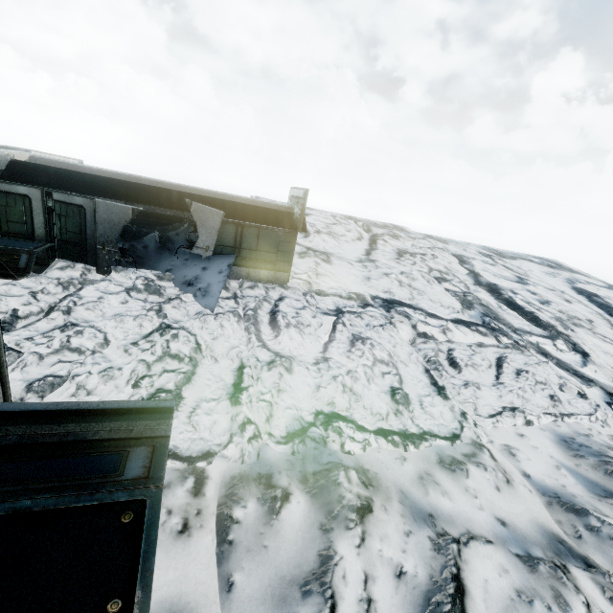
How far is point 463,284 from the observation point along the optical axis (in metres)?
20.3

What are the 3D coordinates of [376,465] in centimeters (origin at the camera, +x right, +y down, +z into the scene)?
(159, 357, 691)

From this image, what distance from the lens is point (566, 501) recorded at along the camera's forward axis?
7145 mm

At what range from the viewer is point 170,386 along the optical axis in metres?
7.41

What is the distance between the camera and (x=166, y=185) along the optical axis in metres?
12.4

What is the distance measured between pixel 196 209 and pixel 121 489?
1117 cm

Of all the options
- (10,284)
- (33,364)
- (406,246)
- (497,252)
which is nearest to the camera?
(33,364)

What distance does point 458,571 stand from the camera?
195 inches

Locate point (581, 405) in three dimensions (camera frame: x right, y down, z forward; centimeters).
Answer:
(1020, 367, 1135)

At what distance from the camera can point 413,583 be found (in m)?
4.77

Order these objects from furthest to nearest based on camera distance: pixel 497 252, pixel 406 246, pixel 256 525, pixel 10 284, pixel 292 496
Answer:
pixel 497 252
pixel 406 246
pixel 10 284
pixel 292 496
pixel 256 525

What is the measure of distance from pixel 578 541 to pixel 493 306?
46.1 ft

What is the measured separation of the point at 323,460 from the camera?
6664 mm

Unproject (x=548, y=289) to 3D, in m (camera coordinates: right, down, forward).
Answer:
(19.55, -1.36, 24.78)

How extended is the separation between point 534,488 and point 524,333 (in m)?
10.4

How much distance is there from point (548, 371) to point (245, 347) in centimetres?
1248

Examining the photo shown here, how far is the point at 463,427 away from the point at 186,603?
764cm

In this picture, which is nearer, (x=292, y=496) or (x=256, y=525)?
(x=256, y=525)

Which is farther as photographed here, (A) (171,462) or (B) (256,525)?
(A) (171,462)

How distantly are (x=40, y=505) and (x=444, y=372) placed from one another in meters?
11.2

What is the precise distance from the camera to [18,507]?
1.80m

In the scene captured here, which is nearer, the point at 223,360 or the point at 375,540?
the point at 375,540

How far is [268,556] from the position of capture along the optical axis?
15.8 feet
